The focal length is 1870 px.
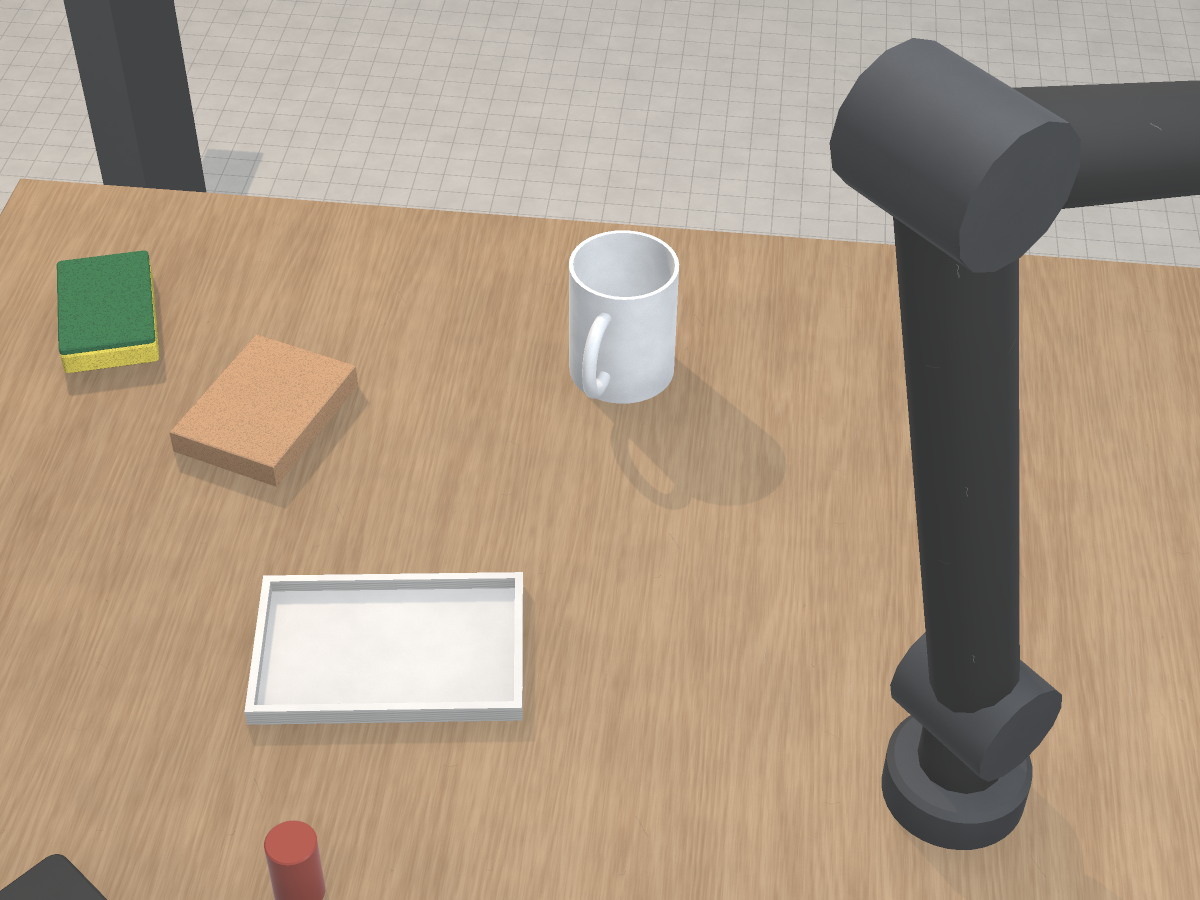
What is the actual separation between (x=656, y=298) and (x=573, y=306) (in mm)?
64

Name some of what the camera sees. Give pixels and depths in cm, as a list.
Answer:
- mug (622, 329): 131.5 cm
- cylinder (294, 862): 102.5 cm

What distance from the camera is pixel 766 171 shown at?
10.399 feet

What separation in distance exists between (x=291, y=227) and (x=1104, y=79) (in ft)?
7.394

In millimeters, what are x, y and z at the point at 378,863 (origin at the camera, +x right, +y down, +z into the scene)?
(-128, 240, 1084)

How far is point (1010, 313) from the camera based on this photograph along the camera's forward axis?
2.538 feet

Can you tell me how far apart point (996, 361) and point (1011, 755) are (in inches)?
13.22

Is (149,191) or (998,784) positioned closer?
(998,784)

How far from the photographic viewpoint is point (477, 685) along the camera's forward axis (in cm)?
117.4

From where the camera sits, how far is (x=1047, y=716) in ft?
3.431

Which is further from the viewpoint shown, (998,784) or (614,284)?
(614,284)

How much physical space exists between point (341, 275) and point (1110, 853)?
28.66 inches

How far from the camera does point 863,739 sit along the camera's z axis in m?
1.151

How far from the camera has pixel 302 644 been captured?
3.926 ft

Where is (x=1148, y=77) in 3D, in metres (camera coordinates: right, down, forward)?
(0.993, -0.674, 3.385)

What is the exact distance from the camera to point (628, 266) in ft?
4.498

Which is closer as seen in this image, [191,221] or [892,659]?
[892,659]

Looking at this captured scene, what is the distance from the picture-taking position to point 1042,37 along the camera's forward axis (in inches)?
136.90
